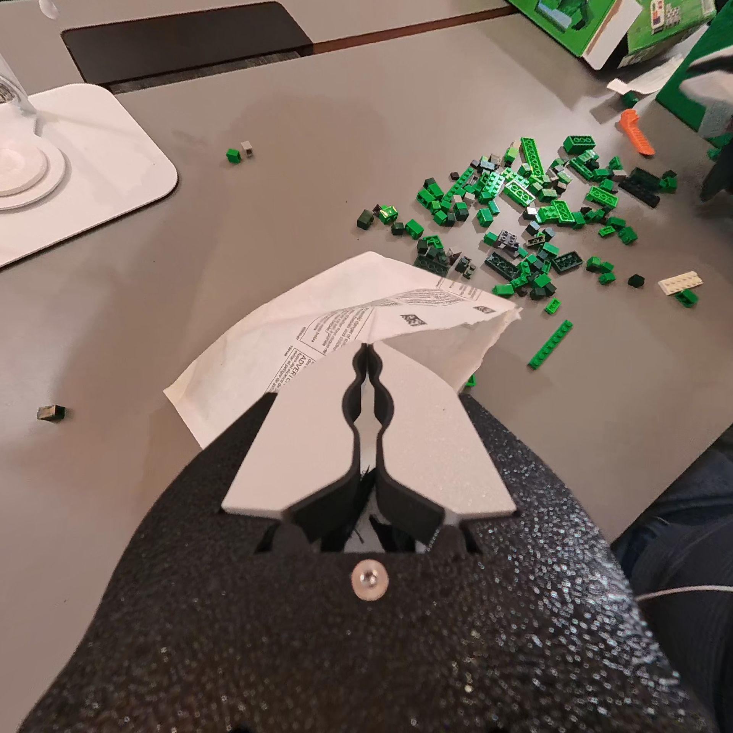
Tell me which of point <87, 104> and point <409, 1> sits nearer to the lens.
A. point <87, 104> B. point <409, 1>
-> A
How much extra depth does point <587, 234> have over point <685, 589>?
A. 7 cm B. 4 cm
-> A
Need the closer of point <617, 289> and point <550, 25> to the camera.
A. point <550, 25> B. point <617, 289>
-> B
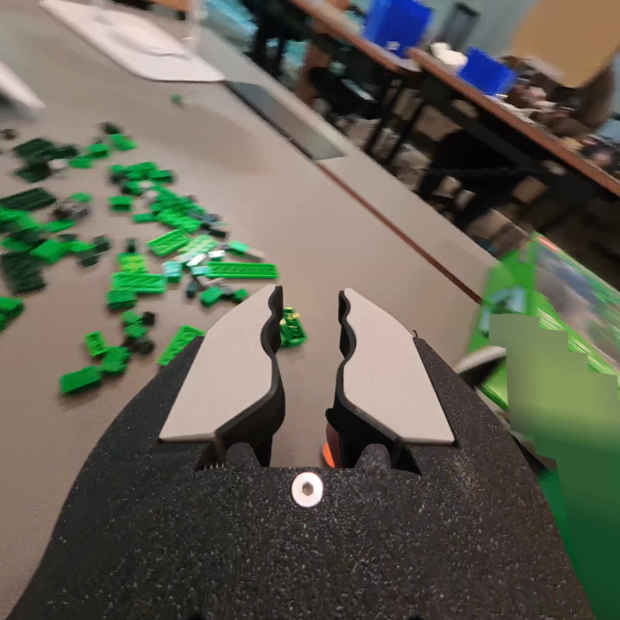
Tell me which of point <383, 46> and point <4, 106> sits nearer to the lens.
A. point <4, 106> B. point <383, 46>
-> A
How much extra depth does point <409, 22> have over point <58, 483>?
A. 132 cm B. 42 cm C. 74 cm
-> A
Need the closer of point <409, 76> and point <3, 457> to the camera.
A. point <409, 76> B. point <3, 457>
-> B
